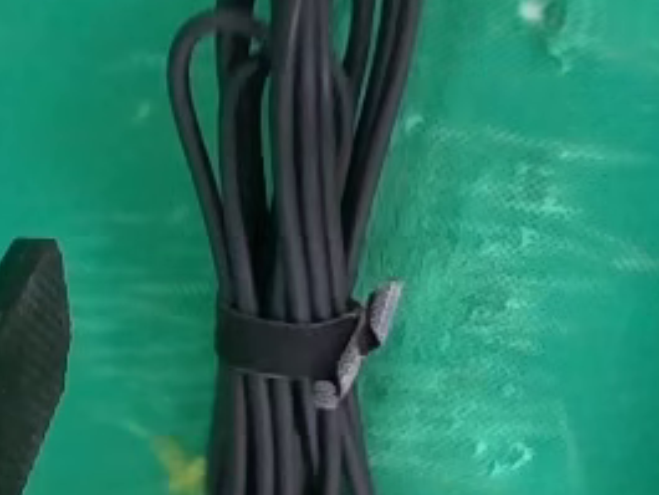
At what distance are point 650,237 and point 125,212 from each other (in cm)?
11.0

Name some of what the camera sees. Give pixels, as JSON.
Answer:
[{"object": "thin black coiled data cable", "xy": [299, 272]}]

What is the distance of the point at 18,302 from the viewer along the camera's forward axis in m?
0.137

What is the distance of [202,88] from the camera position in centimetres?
22.0

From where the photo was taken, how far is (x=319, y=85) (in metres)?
0.200

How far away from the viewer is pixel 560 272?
22.2 cm

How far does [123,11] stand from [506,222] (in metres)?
0.090

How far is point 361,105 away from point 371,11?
0.018m

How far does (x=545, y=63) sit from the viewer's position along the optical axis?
214 millimetres

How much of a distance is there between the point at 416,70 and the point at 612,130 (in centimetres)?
4.1

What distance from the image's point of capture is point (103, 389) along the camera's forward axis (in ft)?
0.795

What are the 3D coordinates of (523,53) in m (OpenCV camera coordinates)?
(0.039, -0.039, 0.214)

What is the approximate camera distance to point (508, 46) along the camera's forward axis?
0.214 meters

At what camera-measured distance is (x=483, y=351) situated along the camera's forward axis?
22.8cm

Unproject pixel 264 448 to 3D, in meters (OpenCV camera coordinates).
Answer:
(-0.013, 0.040, 0.220)
